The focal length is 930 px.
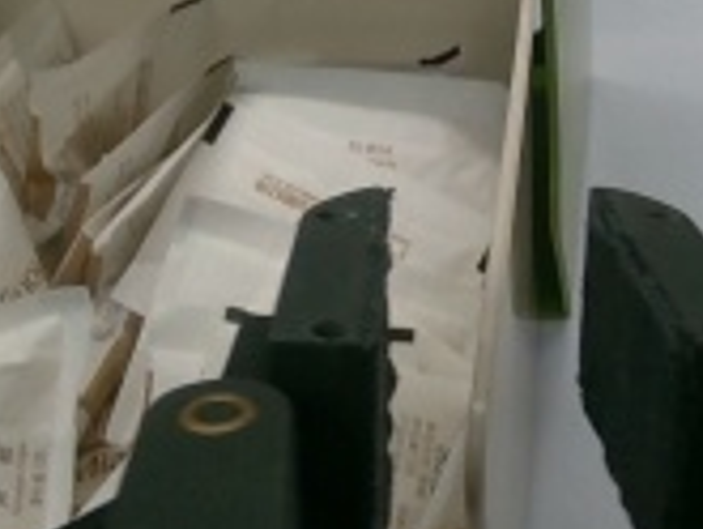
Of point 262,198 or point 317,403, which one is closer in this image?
point 317,403

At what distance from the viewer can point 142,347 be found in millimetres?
175

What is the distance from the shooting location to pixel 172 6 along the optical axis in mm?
218

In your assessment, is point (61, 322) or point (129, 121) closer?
point (61, 322)

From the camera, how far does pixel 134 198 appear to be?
19.8cm

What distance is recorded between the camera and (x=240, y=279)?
178mm

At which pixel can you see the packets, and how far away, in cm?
(23,249), 20.8 cm

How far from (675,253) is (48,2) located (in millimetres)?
181

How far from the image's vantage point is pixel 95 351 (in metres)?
0.18

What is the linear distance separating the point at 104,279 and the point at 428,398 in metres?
0.08

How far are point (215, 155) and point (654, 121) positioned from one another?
0.17 metres

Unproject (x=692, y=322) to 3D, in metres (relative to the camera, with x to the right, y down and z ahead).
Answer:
(0.028, 0.005, 0.075)

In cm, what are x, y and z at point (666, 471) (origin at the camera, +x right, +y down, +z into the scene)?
(2.6, 1.7, 7.7)

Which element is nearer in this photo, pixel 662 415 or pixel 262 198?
pixel 662 415

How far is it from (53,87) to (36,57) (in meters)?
0.04

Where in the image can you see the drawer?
[513, 339]

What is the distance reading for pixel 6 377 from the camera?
0.553ft

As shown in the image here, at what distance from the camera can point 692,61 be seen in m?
0.32

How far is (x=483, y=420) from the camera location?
0.363 feet
